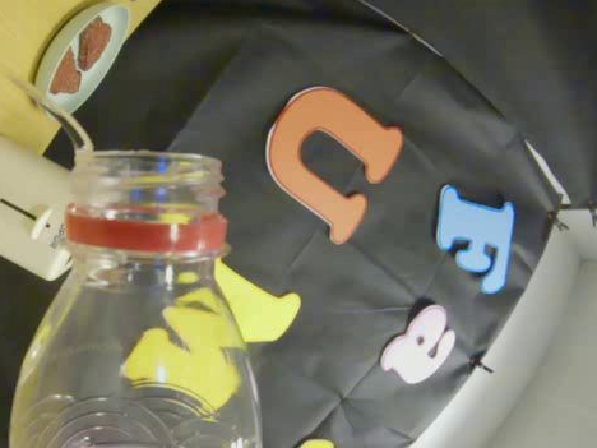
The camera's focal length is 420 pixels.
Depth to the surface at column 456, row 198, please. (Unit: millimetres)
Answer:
Depth: 1161 mm.
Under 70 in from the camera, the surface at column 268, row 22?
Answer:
Yes.
